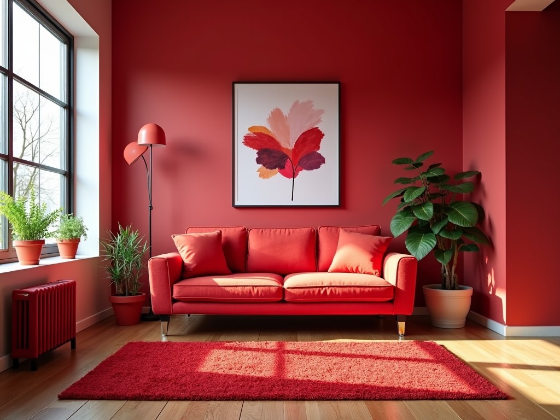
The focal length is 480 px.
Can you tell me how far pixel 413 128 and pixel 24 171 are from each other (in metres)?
3.50

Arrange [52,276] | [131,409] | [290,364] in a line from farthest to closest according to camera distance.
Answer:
[52,276], [290,364], [131,409]

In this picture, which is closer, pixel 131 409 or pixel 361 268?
pixel 131 409

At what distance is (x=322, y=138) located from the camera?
4691 mm

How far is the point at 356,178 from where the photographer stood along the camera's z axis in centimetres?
471

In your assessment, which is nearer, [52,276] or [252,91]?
[52,276]

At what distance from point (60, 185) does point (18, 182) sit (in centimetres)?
70

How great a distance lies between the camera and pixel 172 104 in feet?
15.5

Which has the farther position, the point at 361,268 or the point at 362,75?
the point at 362,75

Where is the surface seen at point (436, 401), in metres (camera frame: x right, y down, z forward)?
(0.78, 0.95, 2.37)

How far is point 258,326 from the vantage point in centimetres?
416

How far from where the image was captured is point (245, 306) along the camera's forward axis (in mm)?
3740

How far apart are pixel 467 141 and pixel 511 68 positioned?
0.90 m

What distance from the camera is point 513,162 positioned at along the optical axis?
384cm

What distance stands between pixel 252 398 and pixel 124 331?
1.96 meters

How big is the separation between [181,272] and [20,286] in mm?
1276

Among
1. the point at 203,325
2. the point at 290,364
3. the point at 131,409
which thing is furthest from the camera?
the point at 203,325

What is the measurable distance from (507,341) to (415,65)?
2.71m

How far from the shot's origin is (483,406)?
2.29 meters

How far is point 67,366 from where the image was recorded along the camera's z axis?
295 centimetres

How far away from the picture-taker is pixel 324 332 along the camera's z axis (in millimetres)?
3945

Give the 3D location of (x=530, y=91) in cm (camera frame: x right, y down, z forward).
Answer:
(204, -97, 387)

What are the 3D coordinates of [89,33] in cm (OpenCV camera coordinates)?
(-176, -163, 439)
